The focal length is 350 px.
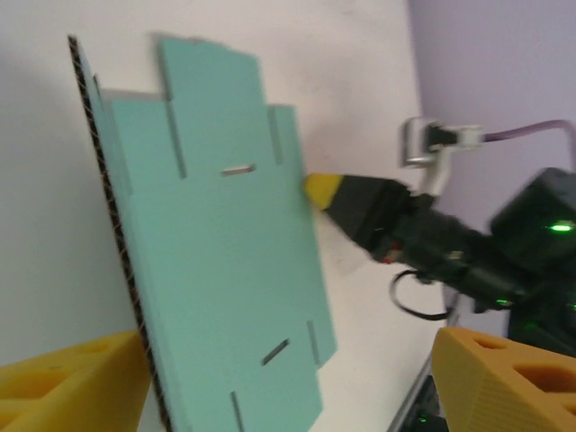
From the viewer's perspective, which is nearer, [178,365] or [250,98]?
[178,365]

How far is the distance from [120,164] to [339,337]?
27.3cm

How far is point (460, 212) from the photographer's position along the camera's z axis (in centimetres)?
66.3

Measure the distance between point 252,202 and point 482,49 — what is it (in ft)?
1.781

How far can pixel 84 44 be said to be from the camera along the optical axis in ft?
0.598

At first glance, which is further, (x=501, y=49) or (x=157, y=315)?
(x=501, y=49)

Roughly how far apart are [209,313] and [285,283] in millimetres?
84

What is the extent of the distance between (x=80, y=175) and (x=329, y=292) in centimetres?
25.2

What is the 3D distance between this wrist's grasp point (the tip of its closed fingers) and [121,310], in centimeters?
13.4

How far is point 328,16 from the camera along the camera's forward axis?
15.13 inches

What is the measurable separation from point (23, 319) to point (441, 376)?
170 millimetres

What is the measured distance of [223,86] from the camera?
0.258 metres

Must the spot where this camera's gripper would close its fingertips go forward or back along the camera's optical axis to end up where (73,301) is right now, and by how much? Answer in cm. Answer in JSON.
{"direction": "forward", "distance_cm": 7.9}

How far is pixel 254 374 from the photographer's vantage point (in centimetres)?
26.4

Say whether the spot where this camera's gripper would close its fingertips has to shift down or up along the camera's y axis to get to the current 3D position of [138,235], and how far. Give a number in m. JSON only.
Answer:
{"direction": "up", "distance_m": 0.024}

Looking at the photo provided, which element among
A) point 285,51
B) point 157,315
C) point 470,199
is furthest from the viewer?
point 470,199

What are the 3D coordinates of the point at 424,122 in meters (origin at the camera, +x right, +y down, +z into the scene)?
(0.111, -0.074, 0.280)

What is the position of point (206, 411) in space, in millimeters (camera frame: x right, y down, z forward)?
(-51, 126, 225)

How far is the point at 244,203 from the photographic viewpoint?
0.268m

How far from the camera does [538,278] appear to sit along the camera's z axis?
0.258 metres

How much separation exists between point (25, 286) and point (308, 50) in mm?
309

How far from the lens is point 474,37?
1.931ft

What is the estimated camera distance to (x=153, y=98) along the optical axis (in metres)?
0.213

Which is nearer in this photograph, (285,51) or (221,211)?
(221,211)

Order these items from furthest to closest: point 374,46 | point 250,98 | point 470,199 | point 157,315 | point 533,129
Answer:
point 470,199
point 533,129
point 374,46
point 250,98
point 157,315

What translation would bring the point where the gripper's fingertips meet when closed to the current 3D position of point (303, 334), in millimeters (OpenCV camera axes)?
(15, 72, 224)

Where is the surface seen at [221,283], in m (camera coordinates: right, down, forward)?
(-0.044, 0.047, 0.245)
